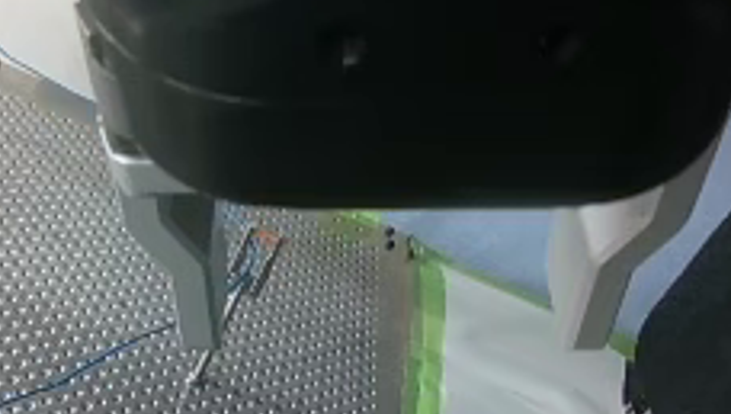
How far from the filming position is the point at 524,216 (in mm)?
1445

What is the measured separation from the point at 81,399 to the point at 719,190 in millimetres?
1084

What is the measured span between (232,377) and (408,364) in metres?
0.216

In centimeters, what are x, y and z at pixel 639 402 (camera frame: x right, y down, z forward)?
(33.0, 23.6, 117.9)

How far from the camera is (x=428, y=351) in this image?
1.031 metres

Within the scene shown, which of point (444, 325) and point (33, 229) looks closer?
point (33, 229)

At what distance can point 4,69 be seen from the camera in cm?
110.9

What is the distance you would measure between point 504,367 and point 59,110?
1.886 feet

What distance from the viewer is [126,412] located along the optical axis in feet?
2.508

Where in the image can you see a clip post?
[248,261]

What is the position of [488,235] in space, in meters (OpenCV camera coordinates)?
(0.169, 0.040, 1.348)

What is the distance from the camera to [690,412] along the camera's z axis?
1.108 meters

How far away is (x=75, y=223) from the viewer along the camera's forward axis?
936 millimetres

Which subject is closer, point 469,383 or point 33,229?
point 33,229

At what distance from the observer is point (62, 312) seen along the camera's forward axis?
32.53 inches

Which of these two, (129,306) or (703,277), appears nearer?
(129,306)

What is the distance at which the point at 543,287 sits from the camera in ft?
4.250

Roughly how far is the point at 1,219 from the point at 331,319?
33.8 cm
